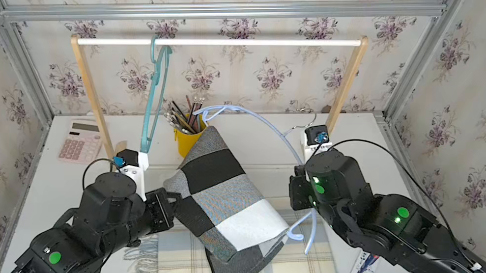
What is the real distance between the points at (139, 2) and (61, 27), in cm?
24.4
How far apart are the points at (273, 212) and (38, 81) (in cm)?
87.6
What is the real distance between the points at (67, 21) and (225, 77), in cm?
49.6
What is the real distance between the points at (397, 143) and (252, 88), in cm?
52.0
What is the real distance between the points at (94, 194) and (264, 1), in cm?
76.4
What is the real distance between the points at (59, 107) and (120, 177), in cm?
85.0
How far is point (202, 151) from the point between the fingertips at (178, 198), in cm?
12.3
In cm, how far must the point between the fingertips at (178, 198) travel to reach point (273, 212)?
18.3
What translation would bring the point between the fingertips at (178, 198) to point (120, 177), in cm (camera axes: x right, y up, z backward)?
-6.9, 5.4, 16.7
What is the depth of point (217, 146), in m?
0.766
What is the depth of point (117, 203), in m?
0.478
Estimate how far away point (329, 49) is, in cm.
108.2
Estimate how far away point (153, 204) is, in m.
0.577
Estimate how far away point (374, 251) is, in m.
0.473
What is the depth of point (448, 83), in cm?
100.5
